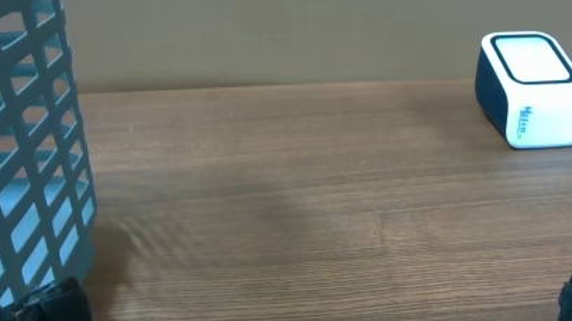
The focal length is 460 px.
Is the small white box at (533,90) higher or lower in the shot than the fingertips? higher
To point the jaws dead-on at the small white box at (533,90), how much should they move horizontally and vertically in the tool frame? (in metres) 0.202 to the right / 0.084 down
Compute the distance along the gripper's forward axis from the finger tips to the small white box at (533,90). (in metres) 0.357
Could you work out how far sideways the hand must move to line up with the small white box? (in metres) 0.202 to the right
